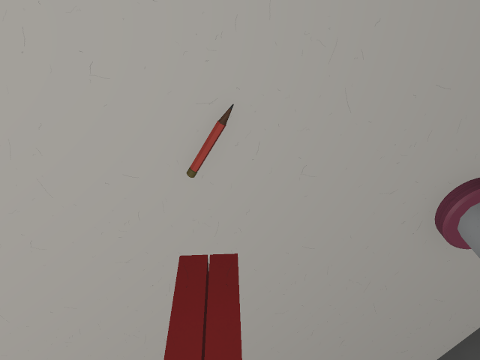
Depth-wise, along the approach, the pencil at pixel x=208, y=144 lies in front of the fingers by 8 inches.
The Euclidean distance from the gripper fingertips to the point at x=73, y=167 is 11 inches.
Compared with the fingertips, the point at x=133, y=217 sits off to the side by 4 inches to the left.
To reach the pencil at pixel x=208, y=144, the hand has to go left.
